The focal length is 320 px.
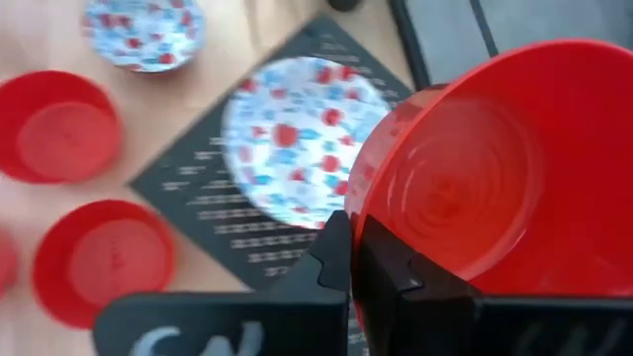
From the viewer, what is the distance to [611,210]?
0.133 meters

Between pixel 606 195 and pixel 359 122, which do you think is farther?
pixel 359 122

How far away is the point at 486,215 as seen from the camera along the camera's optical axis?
0.149 metres

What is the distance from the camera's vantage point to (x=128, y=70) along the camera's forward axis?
0.395 metres

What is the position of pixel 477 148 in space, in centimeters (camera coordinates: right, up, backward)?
(6.9, 1.3, -13.7)

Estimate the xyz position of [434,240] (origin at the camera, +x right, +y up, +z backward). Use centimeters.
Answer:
(5.4, -2.8, -14.6)

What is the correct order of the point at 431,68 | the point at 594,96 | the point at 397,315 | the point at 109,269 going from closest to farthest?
the point at 397,315 < the point at 594,96 < the point at 109,269 < the point at 431,68

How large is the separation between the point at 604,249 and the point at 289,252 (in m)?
0.186

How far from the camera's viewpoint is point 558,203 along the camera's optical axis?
0.475ft

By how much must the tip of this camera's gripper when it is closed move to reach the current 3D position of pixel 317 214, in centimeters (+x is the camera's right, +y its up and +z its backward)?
(-0.9, -0.6, -11.8)

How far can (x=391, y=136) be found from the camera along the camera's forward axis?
0.096 meters

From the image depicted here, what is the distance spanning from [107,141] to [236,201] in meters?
0.224

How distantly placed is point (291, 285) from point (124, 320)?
0.102 feet

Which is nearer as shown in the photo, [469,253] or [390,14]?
[469,253]

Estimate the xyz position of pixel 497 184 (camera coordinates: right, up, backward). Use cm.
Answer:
(8.2, -0.3, -14.5)

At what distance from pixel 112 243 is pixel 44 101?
17.3 cm

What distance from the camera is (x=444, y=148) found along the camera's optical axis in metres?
0.134

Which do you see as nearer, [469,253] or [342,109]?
[469,253]

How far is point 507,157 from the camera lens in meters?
0.141

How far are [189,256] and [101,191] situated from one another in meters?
0.122

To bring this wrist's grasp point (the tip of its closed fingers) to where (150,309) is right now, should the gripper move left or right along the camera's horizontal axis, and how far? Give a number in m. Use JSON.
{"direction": "left", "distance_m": 0.028}

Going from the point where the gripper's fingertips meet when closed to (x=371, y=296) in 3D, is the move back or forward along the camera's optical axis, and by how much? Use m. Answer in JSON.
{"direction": "back", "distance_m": 0.031}

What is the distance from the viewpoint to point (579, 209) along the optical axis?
0.461ft

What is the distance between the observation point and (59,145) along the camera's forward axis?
13.91 inches

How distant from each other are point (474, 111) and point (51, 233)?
0.370 metres

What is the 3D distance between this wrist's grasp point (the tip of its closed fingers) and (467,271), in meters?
0.079

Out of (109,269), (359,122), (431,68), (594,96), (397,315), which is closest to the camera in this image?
(397,315)
